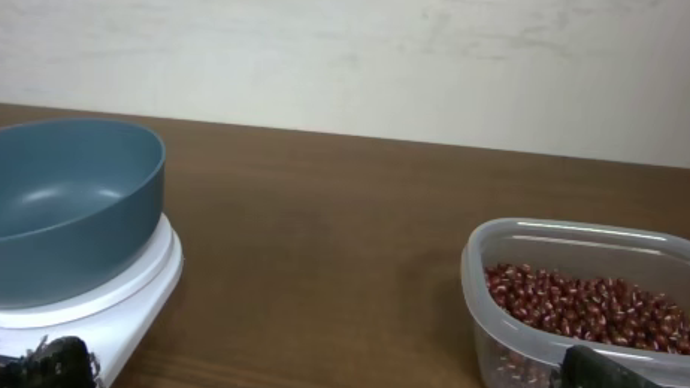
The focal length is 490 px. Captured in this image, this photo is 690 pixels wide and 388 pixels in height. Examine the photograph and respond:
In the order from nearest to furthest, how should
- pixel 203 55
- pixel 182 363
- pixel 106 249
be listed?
1. pixel 106 249
2. pixel 182 363
3. pixel 203 55

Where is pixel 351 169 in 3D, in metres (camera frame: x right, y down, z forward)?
(0.007, -0.028, 0.551)

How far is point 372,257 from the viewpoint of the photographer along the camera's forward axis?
41.0 centimetres

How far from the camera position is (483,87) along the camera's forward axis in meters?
0.58

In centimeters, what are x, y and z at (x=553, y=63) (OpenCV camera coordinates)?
(23.7, -14.9, 55.5)

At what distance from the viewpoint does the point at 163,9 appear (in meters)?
0.59

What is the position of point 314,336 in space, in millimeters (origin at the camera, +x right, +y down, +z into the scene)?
(-21, 97, 329)

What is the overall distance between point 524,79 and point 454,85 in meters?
0.08

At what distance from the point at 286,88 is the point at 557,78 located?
32.5 cm

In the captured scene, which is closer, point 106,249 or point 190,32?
point 106,249

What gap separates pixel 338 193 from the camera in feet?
1.65

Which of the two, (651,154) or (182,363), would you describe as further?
(651,154)

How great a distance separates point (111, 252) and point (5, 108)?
1.760 ft

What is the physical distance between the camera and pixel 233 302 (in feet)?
1.16

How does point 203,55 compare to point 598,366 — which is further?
point 203,55

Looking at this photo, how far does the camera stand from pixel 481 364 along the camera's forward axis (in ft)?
0.96

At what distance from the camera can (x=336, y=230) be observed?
44.1 centimetres

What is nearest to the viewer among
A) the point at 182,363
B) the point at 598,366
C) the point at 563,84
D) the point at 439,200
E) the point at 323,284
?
the point at 598,366

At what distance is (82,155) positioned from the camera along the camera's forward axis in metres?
0.38

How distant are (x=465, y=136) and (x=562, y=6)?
6.99 inches

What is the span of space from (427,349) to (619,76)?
1.359 feet

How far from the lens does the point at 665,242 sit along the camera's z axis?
31.5 cm

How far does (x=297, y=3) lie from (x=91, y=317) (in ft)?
1.36
